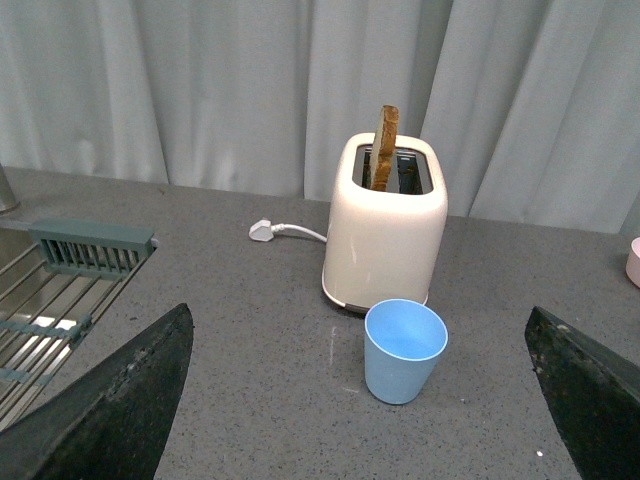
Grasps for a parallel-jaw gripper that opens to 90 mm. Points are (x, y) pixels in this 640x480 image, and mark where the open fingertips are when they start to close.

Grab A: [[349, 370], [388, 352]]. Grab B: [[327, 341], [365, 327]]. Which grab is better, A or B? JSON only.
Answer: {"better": "A", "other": "finger_hits_object"}

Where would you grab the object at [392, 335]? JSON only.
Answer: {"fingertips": [[356, 334], [447, 361]]}

